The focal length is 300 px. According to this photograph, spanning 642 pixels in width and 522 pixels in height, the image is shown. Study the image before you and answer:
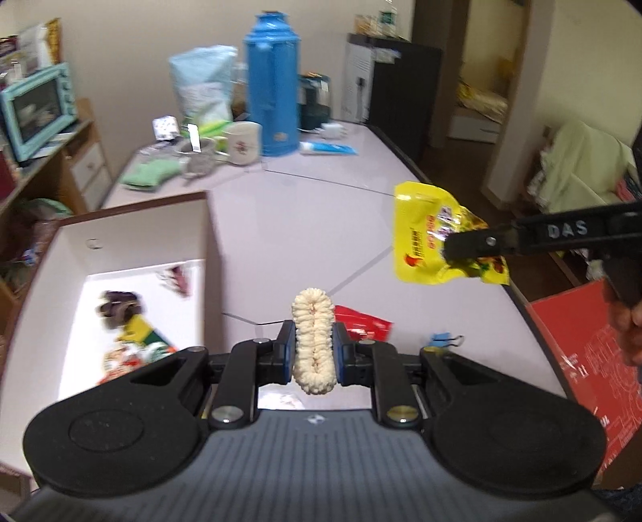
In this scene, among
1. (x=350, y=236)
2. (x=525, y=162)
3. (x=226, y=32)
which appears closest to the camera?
(x=350, y=236)

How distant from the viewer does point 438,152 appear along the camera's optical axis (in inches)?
103.49

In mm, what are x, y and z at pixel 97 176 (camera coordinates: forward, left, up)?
(1081, 1013, 372)

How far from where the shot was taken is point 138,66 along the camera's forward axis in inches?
36.12

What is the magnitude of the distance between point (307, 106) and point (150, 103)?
0.80 metres

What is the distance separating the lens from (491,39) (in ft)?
9.09

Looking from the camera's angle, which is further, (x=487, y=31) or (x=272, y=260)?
(x=487, y=31)

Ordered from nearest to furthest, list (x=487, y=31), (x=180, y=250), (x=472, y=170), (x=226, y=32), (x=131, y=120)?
(x=180, y=250)
(x=226, y=32)
(x=131, y=120)
(x=472, y=170)
(x=487, y=31)

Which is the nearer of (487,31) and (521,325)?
(521,325)

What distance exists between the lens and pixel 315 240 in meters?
0.48

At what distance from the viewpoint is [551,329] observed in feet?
1.45

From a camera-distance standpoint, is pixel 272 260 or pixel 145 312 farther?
pixel 272 260

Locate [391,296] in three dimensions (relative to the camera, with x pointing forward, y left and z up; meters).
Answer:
(0.404, -0.105, -0.055)

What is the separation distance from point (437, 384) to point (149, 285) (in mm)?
420

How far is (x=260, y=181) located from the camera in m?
0.61

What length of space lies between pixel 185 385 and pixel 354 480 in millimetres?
51

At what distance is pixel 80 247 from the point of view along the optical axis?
35.1cm

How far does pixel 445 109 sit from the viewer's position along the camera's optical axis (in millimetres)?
2483

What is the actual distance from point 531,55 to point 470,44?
227.9 cm

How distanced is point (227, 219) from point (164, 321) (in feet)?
0.74

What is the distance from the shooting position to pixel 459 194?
2.08 m

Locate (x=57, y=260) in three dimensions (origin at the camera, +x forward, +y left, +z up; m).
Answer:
(0.305, 0.363, -0.005)

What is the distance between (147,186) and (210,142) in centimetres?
17.3
